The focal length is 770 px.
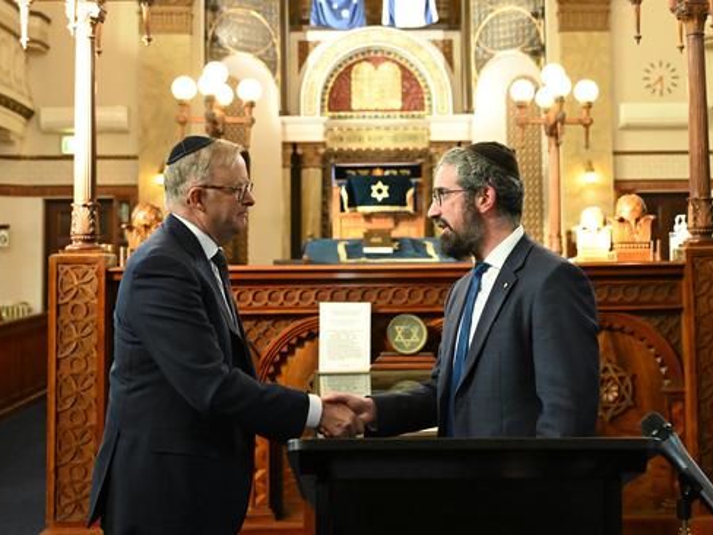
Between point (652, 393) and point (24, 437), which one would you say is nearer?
point (652, 393)

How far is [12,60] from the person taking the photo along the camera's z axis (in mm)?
11905

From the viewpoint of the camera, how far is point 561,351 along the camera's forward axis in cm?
177

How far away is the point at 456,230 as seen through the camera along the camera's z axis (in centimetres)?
202

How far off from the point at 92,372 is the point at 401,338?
1.61m

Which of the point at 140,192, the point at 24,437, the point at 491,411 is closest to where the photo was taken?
the point at 491,411

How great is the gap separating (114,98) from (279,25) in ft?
10.3

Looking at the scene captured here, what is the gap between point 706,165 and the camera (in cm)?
424

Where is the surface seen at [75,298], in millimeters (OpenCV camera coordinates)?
(-1459, 163, 4086)

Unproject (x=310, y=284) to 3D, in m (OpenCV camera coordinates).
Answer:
(-0.24, 0.09, 4.12)

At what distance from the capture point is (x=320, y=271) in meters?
4.08

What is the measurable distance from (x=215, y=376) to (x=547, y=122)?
568 cm

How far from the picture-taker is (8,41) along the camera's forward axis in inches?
464

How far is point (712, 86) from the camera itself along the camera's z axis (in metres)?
12.5

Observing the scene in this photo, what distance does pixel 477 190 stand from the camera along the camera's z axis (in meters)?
1.99

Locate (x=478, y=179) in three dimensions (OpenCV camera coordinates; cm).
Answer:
(32, -23, 199)

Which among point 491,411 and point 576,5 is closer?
point 491,411

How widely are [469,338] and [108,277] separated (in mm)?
2649

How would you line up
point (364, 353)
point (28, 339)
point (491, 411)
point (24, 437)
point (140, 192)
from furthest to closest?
point (140, 192) → point (28, 339) → point (24, 437) → point (364, 353) → point (491, 411)

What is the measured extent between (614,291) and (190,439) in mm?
2719

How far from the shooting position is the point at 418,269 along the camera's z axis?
13.4ft

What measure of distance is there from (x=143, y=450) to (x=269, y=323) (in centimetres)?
207

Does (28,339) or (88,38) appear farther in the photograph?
(28,339)
